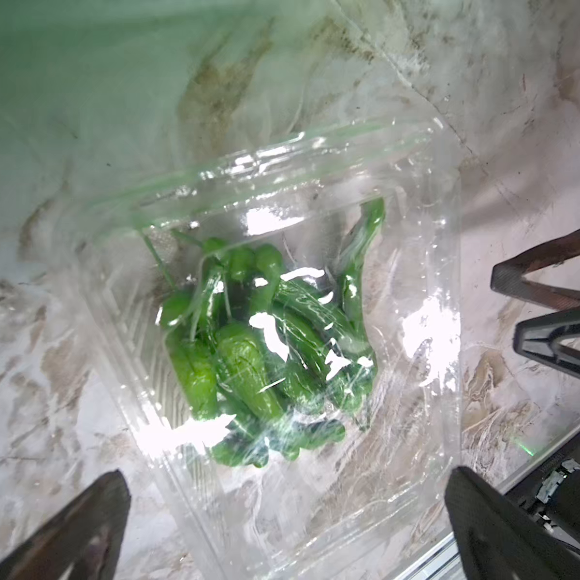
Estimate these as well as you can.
Should you shift left or right to be lined up with the clamshell box at [423, 225]?
A) left
B) right
Answer: B
In the end effector frame, what up/down move lines me up with the clamshell box at [423, 225]?
A) 4 cm down
B) 4 cm up
Answer: B
Distance the end effector must still advance to come level with the clamshell box at [423, 225]?
A) 13 cm
B) 9 cm
C) 20 cm
D) 6 cm
Answer: A
